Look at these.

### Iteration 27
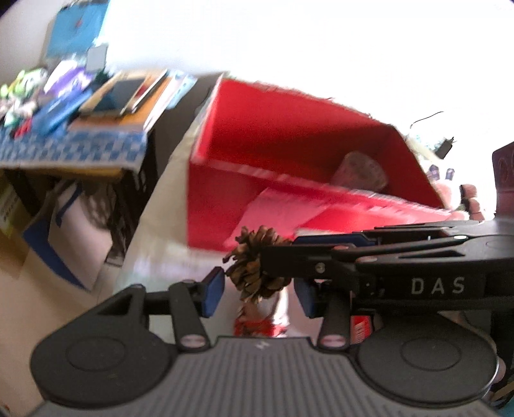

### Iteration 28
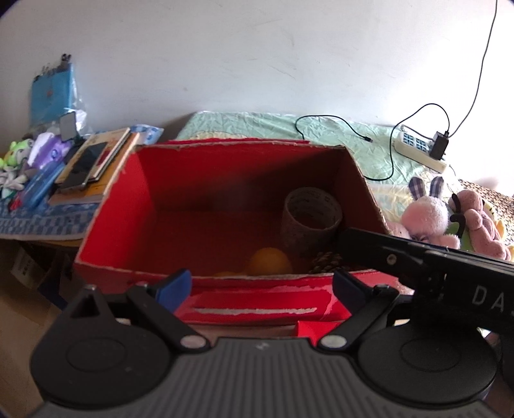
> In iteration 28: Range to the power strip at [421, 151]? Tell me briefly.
52.4cm, roughly.
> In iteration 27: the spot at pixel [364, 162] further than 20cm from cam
yep
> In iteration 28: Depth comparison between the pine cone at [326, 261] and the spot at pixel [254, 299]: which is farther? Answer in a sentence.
The pine cone at [326, 261] is more distant.
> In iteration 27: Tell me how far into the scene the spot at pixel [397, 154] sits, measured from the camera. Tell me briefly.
Somewhere near 33.5cm.
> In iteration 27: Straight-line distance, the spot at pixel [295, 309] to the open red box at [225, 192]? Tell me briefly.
15.4cm or so.
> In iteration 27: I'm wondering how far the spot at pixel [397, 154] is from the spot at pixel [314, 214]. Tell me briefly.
Roughly 22.8cm.
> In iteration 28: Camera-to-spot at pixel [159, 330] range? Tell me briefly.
Close to 6.1cm.
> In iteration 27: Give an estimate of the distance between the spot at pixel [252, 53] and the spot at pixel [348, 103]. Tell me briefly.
roughly 34.3cm
